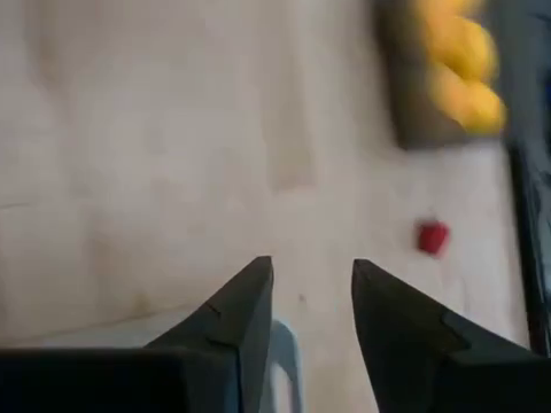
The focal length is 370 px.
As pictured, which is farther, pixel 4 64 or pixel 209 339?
pixel 4 64

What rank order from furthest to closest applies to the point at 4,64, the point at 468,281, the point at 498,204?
1. the point at 498,204
2. the point at 468,281
3. the point at 4,64

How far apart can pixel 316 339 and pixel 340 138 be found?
7.25 inches

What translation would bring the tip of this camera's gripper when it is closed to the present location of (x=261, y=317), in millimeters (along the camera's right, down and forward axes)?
(-15, 4, -31)

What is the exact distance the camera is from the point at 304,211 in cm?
32.5

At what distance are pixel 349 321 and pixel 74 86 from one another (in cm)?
29.2

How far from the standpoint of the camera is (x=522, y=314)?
48.1 cm

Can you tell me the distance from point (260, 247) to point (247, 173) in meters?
0.060

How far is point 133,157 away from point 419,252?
11.73 inches

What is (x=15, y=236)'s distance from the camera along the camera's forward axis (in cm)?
22.4

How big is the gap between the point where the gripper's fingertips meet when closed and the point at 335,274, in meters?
0.238

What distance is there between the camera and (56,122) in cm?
23.7

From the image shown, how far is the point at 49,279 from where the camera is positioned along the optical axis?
232 mm

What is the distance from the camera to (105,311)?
0.247m

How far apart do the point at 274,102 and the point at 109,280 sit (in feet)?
0.617

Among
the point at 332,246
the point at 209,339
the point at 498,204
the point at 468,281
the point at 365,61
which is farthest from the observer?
the point at 498,204

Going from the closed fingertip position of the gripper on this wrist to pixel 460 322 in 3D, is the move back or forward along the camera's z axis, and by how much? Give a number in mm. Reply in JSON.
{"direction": "back", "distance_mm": 42}

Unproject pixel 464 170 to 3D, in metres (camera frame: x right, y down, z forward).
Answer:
(0.223, -0.043, 0.433)

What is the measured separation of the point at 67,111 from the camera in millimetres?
240

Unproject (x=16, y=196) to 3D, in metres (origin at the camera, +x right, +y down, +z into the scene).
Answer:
(-0.157, -0.006, 0.225)

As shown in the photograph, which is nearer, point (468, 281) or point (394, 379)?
point (394, 379)

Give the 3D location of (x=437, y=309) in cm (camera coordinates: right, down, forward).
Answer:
(3.2, 2.0, 7.3)

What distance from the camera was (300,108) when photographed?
0.326 metres

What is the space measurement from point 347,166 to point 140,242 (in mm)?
196

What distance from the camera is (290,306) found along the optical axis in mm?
315

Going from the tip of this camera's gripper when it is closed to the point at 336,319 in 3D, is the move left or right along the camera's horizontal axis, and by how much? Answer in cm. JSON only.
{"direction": "right", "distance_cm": 4.4}

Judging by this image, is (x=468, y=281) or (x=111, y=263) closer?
(x=111, y=263)
